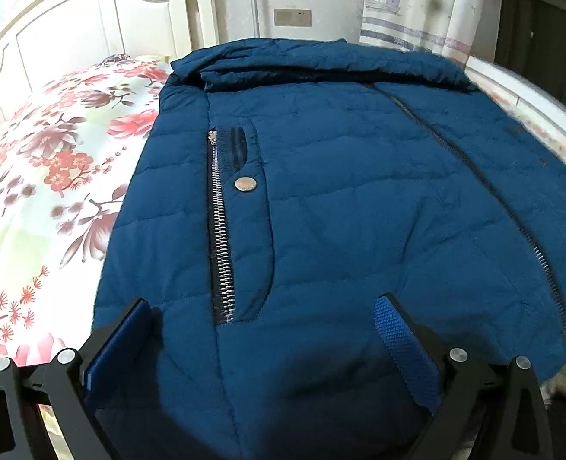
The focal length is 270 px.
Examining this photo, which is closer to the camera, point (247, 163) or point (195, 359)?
point (195, 359)

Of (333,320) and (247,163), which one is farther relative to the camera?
(247,163)

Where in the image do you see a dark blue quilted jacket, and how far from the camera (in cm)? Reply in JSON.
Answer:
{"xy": [348, 208], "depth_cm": 15.4}

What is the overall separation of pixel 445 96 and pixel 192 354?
412 mm

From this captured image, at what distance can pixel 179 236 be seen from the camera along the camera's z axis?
0.14m

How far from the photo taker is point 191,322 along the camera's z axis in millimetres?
110

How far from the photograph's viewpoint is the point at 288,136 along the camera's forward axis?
211 millimetres

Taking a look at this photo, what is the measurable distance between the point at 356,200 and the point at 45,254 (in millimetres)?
233

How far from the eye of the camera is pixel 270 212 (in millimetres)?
156

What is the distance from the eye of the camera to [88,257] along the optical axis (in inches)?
5.98

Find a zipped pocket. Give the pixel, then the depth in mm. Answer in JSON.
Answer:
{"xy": [223, 234], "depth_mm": 147}

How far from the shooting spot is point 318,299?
0.384 ft

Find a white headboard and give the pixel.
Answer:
[89,22]

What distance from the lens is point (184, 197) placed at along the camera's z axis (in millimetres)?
168

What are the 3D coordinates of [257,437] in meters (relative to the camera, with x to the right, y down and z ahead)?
(-0.008, 0.078, 0.078)

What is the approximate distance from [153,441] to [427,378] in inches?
4.04

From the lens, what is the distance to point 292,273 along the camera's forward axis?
12.7 cm

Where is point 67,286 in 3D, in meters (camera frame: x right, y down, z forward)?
(-0.145, 0.039, 0.135)

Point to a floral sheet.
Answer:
(24, 208)

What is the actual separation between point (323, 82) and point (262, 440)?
0.35 meters

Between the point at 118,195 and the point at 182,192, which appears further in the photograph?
the point at 118,195
